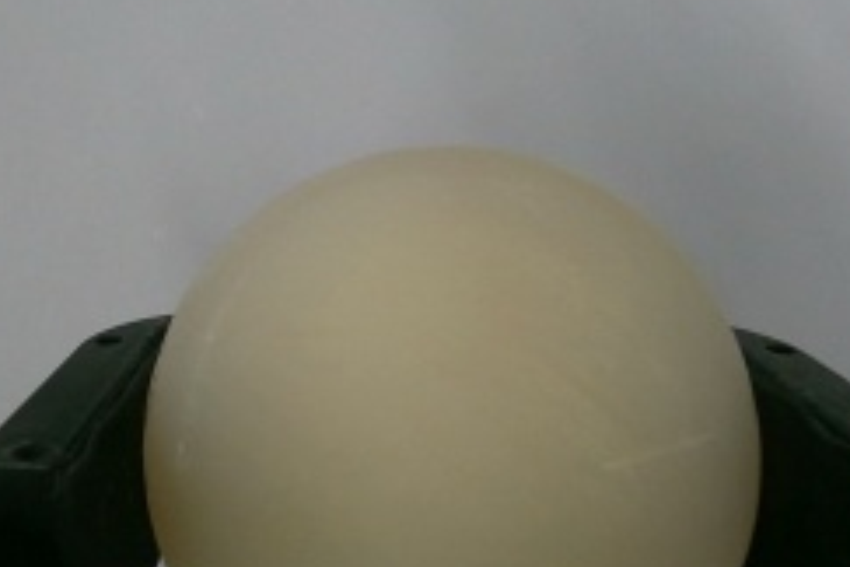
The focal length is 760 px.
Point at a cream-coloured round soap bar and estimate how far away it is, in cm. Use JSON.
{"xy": [452, 432], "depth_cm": 7.0}
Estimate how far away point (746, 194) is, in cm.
13.5
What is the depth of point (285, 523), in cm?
7.3
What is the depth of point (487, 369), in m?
0.070
